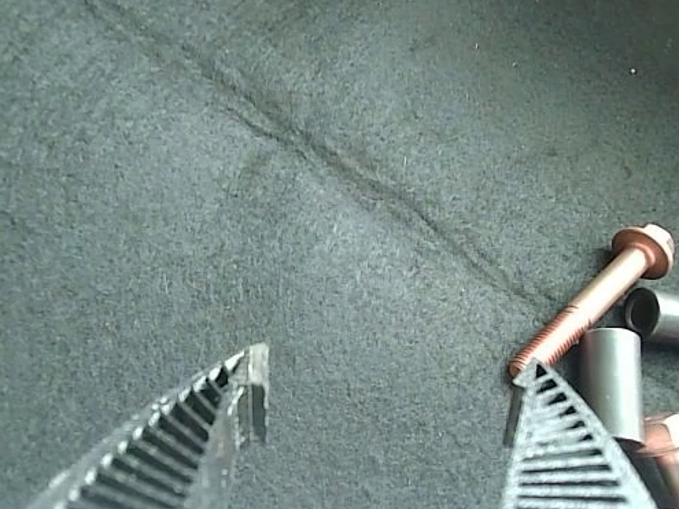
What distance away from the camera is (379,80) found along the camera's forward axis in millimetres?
207

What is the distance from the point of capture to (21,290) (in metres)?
0.151

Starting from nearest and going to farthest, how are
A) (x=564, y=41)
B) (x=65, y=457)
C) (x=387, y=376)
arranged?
(x=65, y=457)
(x=387, y=376)
(x=564, y=41)

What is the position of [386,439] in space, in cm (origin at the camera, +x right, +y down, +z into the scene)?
(1.2, 4.9, 16.5)

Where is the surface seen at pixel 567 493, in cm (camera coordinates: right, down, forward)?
(3.2, 3.3, 8.8)

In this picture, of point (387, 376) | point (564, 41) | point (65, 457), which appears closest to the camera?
point (65, 457)

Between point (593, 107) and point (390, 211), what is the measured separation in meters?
0.096

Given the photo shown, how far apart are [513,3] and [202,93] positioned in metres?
0.127

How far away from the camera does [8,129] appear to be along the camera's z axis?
6.48 inches

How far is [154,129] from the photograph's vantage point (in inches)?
6.96

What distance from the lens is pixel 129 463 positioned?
0.297 feet

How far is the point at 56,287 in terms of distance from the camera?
154mm

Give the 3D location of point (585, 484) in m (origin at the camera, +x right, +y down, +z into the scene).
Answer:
(0.035, 0.033, 0.089)

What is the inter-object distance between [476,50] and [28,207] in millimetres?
157

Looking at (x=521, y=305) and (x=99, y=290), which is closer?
(x=99, y=290)

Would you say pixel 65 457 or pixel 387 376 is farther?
pixel 387 376

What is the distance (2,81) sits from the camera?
0.169 metres

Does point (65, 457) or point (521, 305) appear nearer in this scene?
point (65, 457)

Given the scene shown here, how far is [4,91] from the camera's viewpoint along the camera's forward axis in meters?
0.168

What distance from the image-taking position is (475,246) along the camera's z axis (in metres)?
0.195

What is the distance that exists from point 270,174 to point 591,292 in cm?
10.3

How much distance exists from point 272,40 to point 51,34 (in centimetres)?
6.5

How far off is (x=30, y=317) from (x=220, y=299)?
4.6cm
